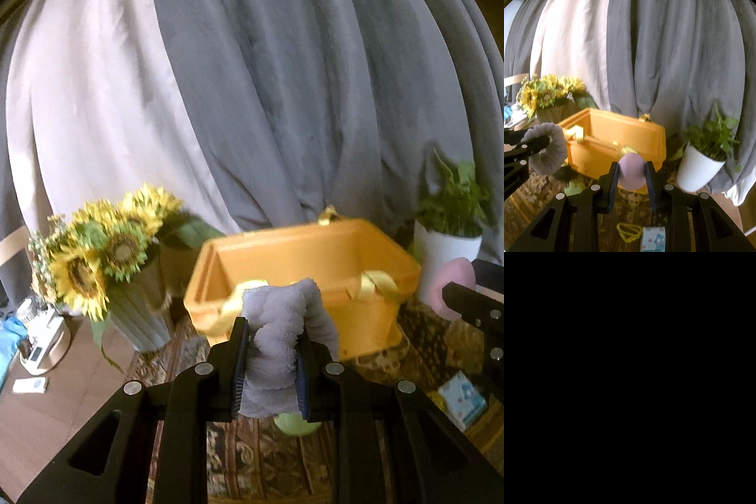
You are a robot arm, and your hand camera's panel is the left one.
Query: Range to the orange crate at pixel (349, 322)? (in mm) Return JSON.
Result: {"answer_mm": 282}
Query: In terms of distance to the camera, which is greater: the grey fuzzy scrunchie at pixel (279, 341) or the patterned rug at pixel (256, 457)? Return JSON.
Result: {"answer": "patterned rug"}
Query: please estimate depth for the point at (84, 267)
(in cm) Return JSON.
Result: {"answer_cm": 23.3}
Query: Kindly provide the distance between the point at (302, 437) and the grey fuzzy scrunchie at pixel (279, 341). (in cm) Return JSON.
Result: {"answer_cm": 22.5}
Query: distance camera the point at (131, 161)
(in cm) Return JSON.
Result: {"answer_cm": 40.2}
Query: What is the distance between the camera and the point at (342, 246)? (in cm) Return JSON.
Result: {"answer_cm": 41.5}
